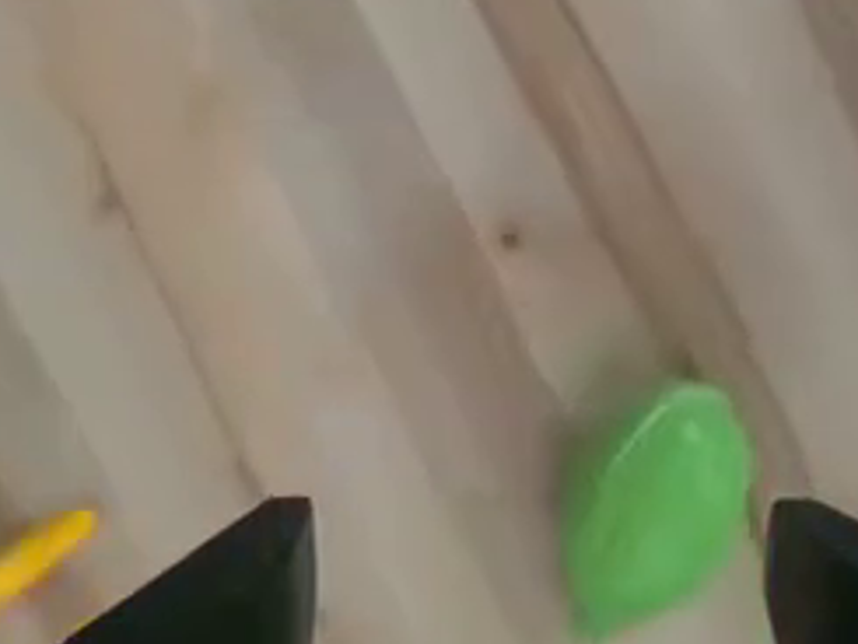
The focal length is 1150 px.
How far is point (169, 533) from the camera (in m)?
0.362
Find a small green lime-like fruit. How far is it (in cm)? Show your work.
Position in the image: (660, 484)
Opposite edges: (569, 577), (747, 441)
Apparent size = √((747 − 569)² + (577 − 441)²) = 224 px
Real size ≈ 6.6 cm
Distance = focal length × real size / apparent size = 1150 × 6.6 / 224 = 33.9 cm
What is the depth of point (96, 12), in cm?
34.1
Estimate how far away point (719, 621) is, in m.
0.363
